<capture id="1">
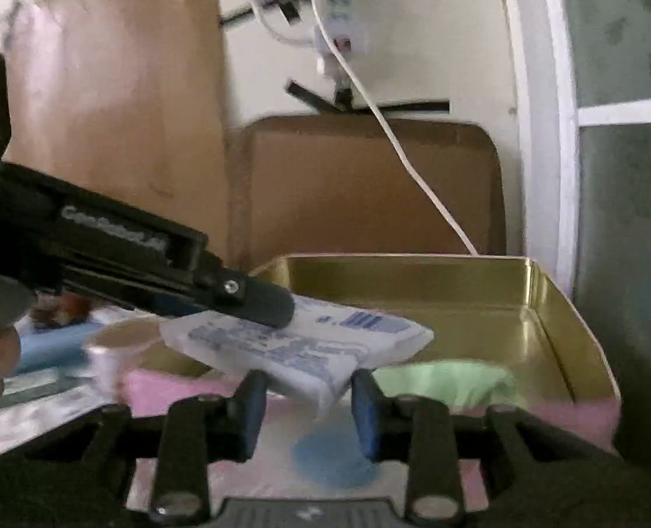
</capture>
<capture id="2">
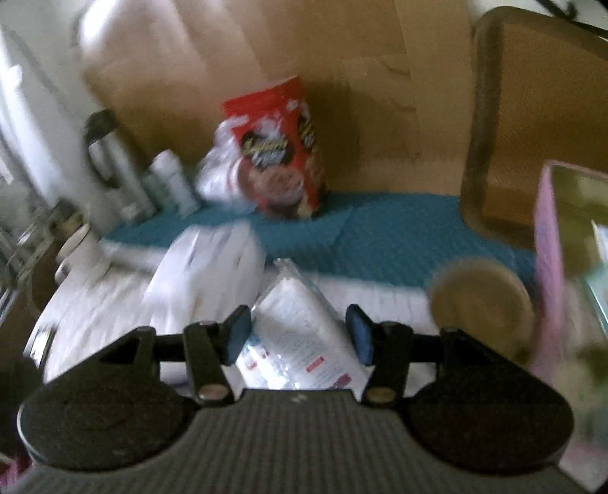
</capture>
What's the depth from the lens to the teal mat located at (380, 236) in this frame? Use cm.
31.4 cm or so.
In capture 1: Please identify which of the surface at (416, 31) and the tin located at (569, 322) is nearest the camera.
Going with the tin located at (569, 322).
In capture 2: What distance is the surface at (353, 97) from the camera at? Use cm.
Looks like 34.6 cm.
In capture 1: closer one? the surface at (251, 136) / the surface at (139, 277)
The closer one is the surface at (139, 277).
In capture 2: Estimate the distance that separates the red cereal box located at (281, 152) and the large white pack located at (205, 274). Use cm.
About 17.4 cm, straight-line.
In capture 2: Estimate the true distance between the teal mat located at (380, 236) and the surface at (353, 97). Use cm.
Somewhere around 19.6 cm.
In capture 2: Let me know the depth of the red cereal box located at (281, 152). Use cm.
Somewhere near 33.0 cm.
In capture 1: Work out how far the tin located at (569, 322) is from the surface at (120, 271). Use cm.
Straight line: 30.3 cm.
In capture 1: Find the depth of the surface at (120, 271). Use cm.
I'd estimate 13.3 cm.
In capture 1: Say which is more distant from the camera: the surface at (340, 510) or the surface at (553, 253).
The surface at (553, 253) is deeper.
